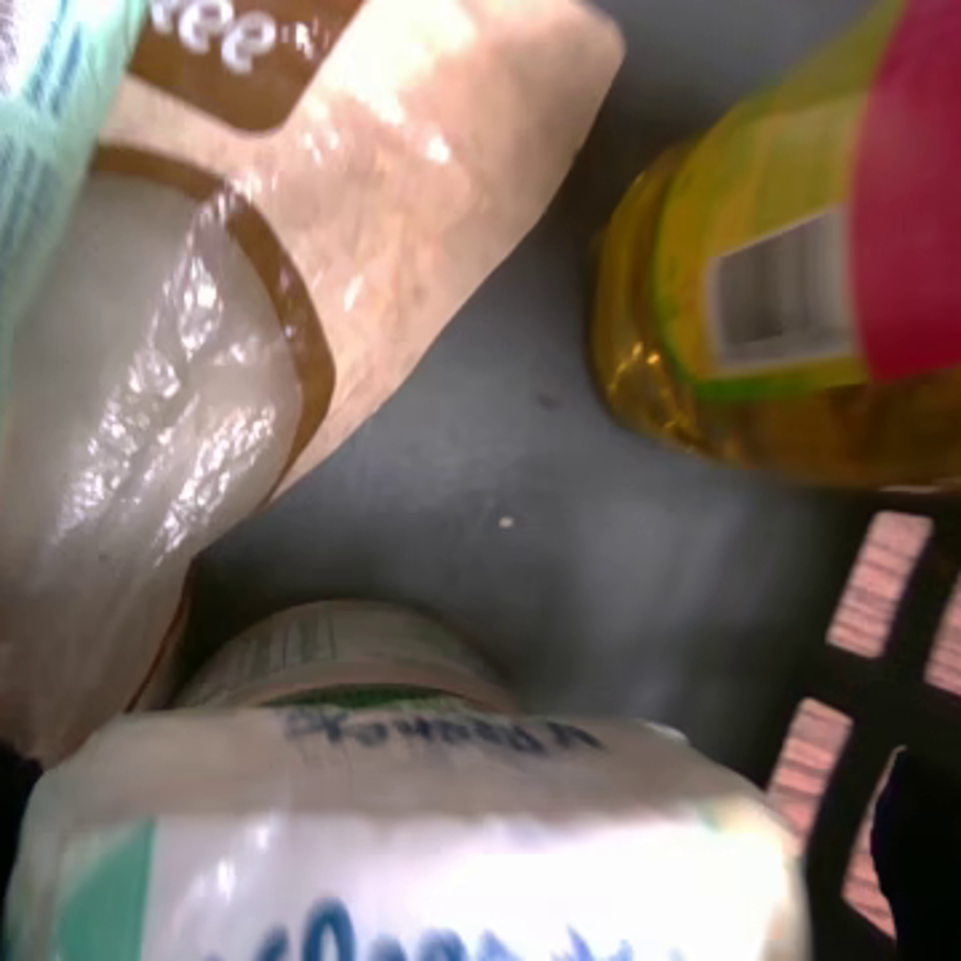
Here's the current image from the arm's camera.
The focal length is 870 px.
- In standard image pixel coordinates, would the check x(the white packet at (417, 799)) > x(the yellow bottle at (842, 241)) pass?
A) yes
B) no
- B
- When painting this scene from back to front, would the white packet at (417, 799) be painted before the yellow bottle at (842, 241)?
A) yes
B) no
- B
- Is the list [the white packet at (417, 799), the yellow bottle at (842, 241)] already sorted by image x from smallest to largest, with x growing rightward?
A) no
B) yes
- B
